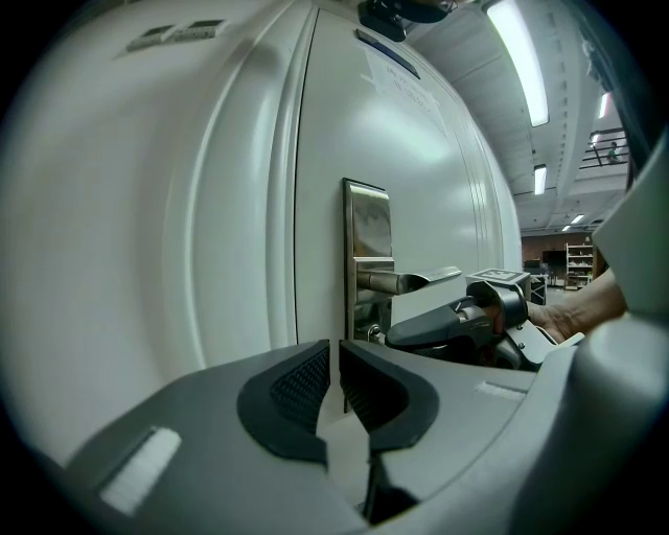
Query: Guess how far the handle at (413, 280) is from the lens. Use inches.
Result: Close to 5.9 in.
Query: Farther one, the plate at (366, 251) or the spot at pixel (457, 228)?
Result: The spot at pixel (457, 228), I'd say.
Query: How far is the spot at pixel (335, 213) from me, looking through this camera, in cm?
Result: 17.8 cm from the camera.
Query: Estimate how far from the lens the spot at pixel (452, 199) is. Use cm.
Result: Depth: 32.1 cm.
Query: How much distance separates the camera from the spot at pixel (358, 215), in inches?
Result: About 7.2 in.
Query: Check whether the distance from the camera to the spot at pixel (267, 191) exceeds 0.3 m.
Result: No.
